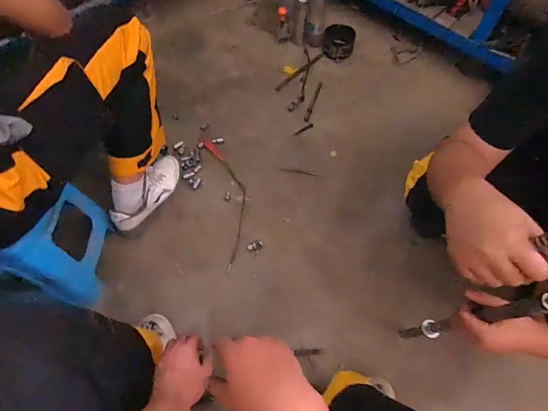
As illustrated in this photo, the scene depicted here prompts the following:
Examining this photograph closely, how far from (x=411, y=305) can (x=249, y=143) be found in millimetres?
763

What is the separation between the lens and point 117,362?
0.553m

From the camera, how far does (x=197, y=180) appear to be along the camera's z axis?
114.1 centimetres

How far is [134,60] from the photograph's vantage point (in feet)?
2.552

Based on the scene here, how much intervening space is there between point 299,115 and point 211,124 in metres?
0.337

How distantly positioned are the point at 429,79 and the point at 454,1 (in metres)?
0.284

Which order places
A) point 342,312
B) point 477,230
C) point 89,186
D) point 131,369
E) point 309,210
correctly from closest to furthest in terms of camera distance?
point 477,230 → point 131,369 → point 89,186 → point 342,312 → point 309,210

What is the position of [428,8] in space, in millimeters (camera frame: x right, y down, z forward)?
(605, -769, 1333)

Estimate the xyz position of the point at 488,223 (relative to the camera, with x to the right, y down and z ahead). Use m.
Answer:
(0.233, 0.019, 0.372)

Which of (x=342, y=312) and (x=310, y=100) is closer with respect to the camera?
(x=342, y=312)

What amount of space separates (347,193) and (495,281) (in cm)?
81.4

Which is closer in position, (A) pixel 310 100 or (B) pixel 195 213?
(B) pixel 195 213

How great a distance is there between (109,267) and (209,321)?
31.9 cm

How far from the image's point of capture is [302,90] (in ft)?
4.511

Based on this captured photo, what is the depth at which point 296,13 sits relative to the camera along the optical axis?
1.430 m

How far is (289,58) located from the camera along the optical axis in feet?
4.751

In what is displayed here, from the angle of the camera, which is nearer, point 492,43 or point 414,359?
point 414,359

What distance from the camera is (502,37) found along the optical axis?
113.8cm

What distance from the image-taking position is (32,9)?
61.0cm

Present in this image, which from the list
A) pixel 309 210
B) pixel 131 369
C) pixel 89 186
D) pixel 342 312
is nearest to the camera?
pixel 131 369

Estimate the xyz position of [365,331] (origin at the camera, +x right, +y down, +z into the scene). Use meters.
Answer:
(0.265, 0.366, 0.989)

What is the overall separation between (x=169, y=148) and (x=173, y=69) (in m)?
0.397

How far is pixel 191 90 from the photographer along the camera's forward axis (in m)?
1.335
